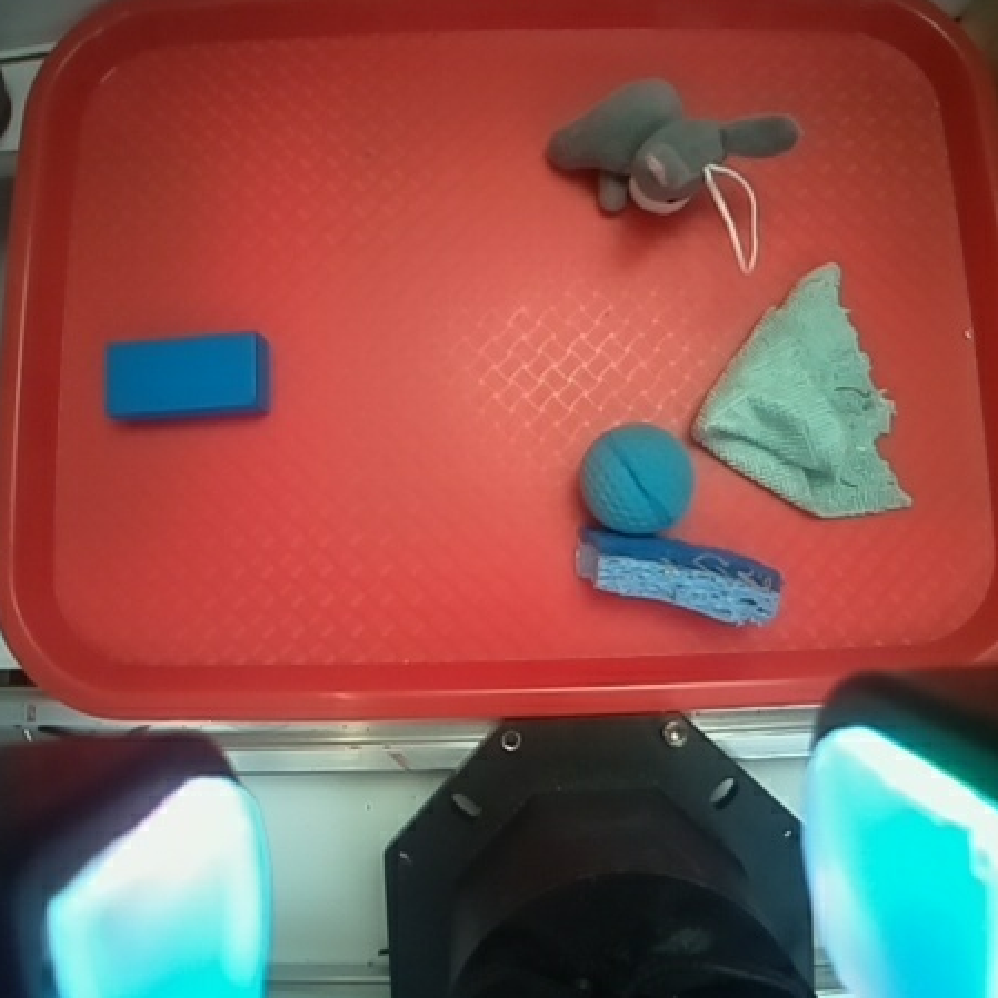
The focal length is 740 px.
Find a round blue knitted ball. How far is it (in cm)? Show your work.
Position in the image: (636, 478)
Edge pixels: (581, 480), (694, 480)
Apparent size = 694 − 581 = 113 px
Real size ≈ 3.9 cm
Depth = focal length × real size / apparent size = 740 × 3.9 / 113 = 25.5 cm
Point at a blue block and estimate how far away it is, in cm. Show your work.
Position in the image: (190, 376)
Edge pixels: (105, 384), (269, 371)
Apparent size = √((269 − 105)² + (384 − 371)²) = 165 px
Real size ≈ 6.3 cm
Depth = focal length × real size / apparent size = 740 × 6.3 / 165 = 28.3 cm
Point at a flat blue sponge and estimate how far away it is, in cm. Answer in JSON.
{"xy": [681, 576], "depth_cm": 25.4}
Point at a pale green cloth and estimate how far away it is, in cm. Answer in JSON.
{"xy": [810, 398], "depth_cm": 26.9}
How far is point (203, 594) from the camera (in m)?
0.280
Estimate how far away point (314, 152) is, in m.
0.293
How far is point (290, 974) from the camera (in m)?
0.270
